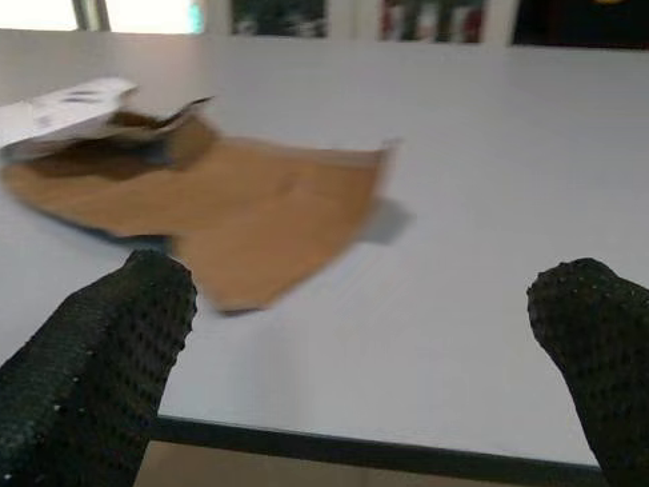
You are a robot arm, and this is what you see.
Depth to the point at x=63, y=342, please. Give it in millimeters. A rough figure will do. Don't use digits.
sixty-nine millimetres
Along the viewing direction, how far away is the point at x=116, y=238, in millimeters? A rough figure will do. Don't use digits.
two hundred ninety-eight millimetres
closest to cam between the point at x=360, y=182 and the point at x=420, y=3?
the point at x=360, y=182
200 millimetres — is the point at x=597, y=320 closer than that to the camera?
yes
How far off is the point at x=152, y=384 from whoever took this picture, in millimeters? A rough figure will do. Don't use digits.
eighty-four millimetres
